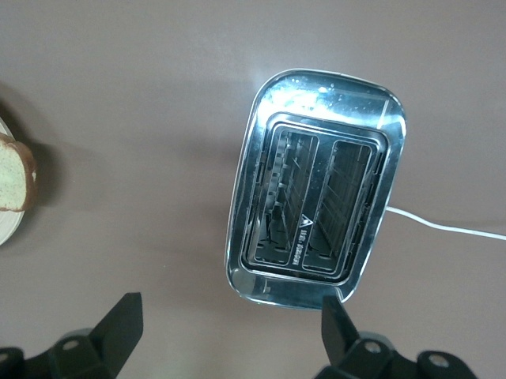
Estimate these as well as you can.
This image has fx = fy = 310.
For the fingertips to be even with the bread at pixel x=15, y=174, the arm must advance 10.7 in.
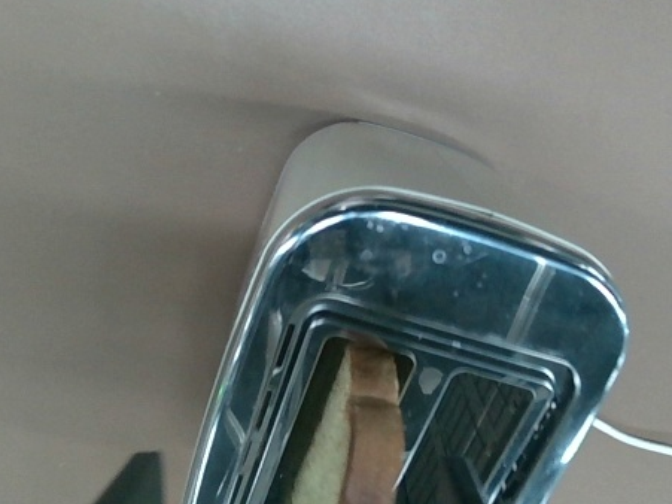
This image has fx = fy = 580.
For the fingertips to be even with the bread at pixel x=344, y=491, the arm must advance 0.4 in.
